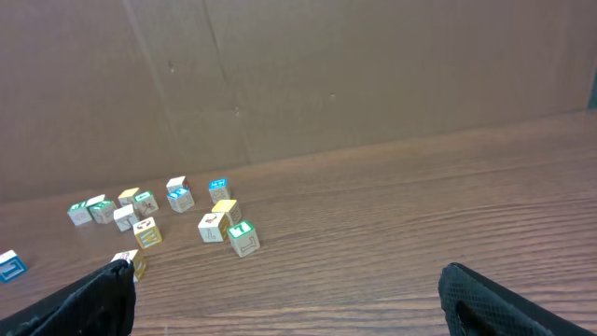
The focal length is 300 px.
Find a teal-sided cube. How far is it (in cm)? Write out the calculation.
Location: (241, 232)
Endpoints: (237, 225), (250, 252)
Apparent size = √((250 − 237)² + (252 − 225)²) = 30 px
True size ≈ 3.8 cm
Depth = focal length × true size ÷ apparent size = 300 × 3.8 ÷ 30 = 38.0 cm
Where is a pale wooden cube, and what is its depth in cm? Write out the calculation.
Location: (215, 224)
Endpoints: (214, 213), (214, 242)
Apparent size = 242 − 213 = 29 px
True size ≈ 4.0 cm
Depth = focal length × true size ÷ apparent size = 300 × 4.0 ÷ 29 = 41.4 cm
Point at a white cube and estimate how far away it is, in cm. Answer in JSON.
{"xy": [125, 216], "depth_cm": 49.5}
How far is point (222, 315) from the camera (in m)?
0.313
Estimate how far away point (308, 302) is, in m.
0.305
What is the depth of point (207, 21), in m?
0.538
